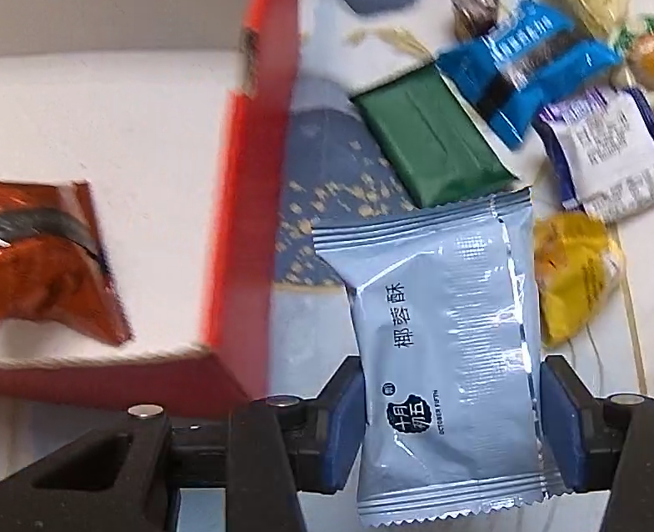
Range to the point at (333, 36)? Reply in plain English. The depth at the point at (333, 36) is 0.347 meters.
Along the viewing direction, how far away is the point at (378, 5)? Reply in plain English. The distance from the camera to the point at (378, 5) is 0.358 meters.
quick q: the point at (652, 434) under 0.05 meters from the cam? No.
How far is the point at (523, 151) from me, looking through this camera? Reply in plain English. The z-distance from the camera to the point at (523, 151) is 0.311 meters.
